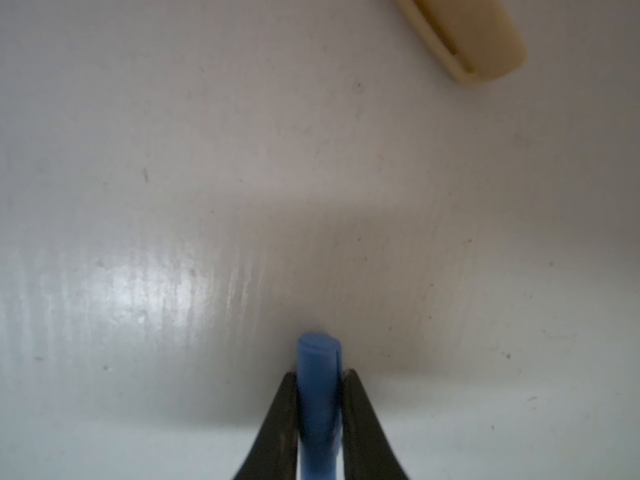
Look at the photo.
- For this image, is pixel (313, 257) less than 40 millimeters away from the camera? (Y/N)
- N
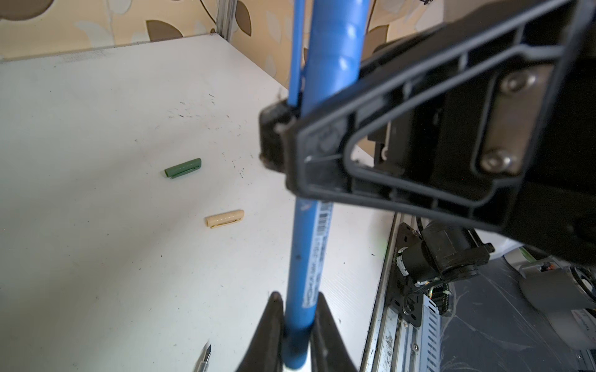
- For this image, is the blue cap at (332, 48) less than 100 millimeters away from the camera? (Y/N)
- Y
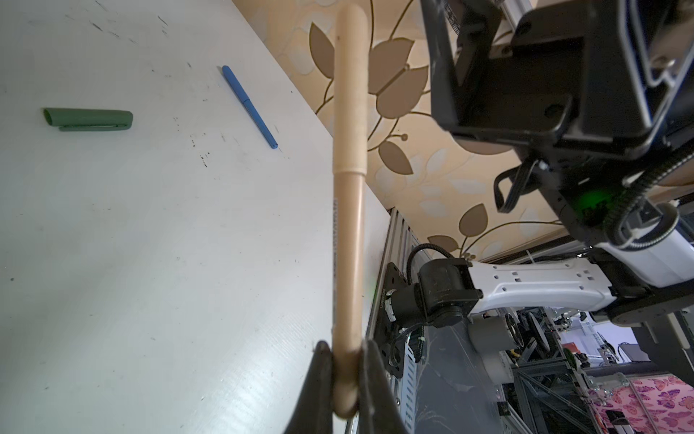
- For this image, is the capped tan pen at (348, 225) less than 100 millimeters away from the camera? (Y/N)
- Y
